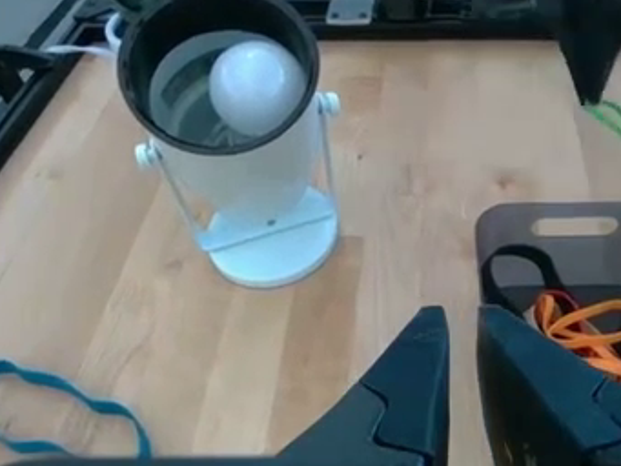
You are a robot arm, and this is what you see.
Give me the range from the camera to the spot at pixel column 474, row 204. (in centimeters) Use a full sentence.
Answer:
The camera is separated from the spot at pixel column 474, row 204 by 47.8 cm.
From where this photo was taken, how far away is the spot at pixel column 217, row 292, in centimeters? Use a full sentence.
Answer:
The spot at pixel column 217, row 292 sits 46.0 cm from the camera.
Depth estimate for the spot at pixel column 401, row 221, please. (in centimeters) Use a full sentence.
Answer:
The camera sees the spot at pixel column 401, row 221 at a depth of 47.8 cm.
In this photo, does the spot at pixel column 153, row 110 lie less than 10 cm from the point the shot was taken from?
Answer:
No.
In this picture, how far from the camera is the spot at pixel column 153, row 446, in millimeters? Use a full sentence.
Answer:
The distance between the lens and the spot at pixel column 153, row 446 is 389 mm.
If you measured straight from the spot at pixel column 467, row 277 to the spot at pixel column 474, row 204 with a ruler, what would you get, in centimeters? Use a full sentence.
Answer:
The straight-line distance between the spot at pixel column 467, row 277 and the spot at pixel column 474, row 204 is 7.5 cm.
